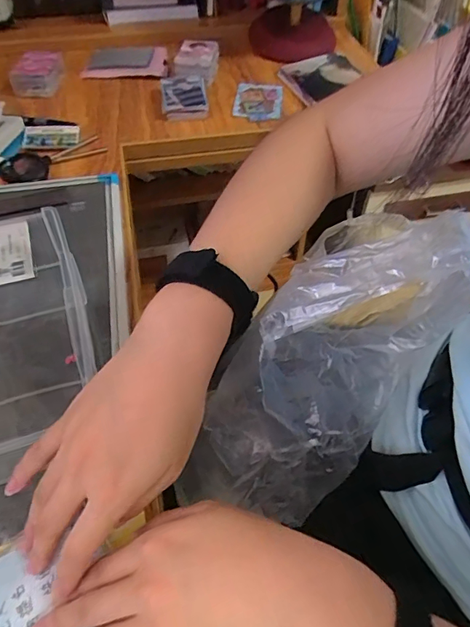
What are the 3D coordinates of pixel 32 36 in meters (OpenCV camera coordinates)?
(-0.358, -0.491, 0.783)

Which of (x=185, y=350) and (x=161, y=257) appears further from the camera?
(x=161, y=257)

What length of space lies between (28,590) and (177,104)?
60.1cm

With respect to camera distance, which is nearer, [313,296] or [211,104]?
[313,296]

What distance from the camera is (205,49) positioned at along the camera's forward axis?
0.722m

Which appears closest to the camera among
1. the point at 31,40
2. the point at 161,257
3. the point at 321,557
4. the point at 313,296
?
the point at 321,557

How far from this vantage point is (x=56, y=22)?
809mm

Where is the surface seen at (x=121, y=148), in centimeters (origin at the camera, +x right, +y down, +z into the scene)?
(-15.5, -22.5, 60.1)

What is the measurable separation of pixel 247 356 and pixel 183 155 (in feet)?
1.420

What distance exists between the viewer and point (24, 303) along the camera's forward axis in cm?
44.5

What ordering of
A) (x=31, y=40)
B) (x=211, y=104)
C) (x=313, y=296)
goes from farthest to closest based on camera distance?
(x=31, y=40) → (x=211, y=104) → (x=313, y=296)

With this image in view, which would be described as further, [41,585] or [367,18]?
[367,18]

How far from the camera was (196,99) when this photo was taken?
65.4cm

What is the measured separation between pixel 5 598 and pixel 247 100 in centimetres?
67.4

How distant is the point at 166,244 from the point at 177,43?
2.113 feet

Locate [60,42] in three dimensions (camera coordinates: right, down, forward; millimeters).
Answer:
(-309, -479, 782)

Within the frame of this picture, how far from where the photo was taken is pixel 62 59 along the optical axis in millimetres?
712

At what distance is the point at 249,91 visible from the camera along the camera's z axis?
70.5 centimetres

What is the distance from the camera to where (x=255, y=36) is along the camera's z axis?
0.798m

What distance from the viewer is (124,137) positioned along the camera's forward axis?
24.19 inches

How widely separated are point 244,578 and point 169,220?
1.209 m

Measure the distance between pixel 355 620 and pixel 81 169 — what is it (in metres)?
0.538

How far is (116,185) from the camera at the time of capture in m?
0.524
